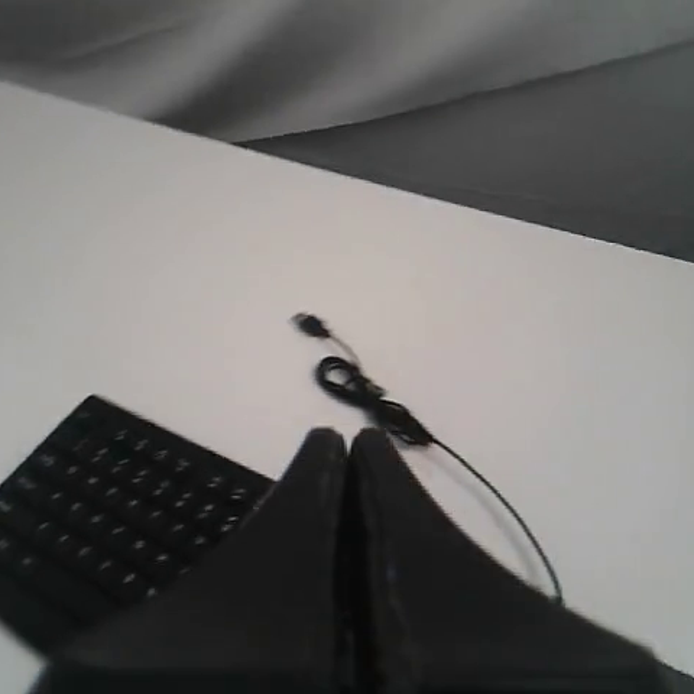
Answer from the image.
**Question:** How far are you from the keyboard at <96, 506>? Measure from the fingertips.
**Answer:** 15.7 in.

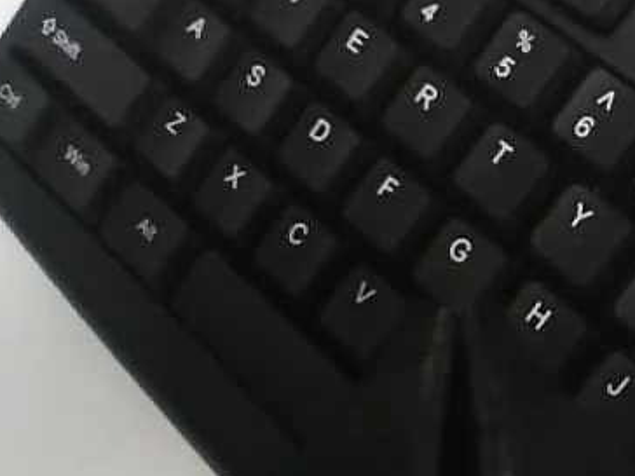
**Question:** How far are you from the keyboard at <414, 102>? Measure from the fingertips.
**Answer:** 2.7 in.

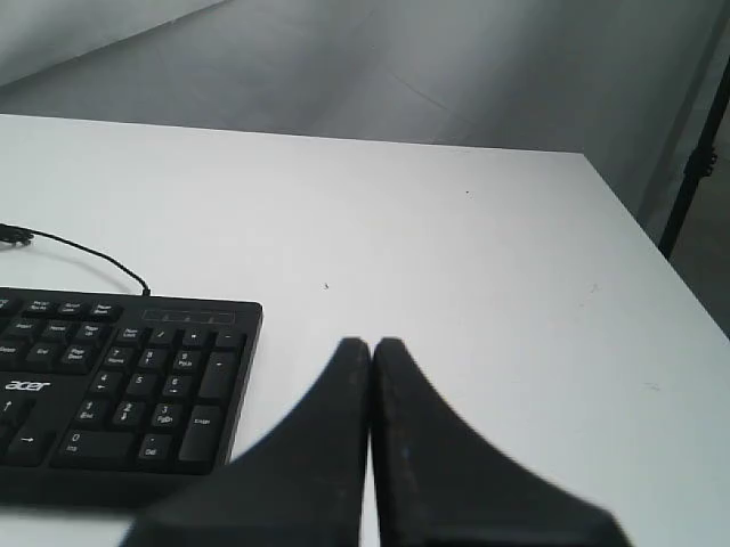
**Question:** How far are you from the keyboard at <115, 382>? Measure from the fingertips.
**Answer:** 9.4 in.

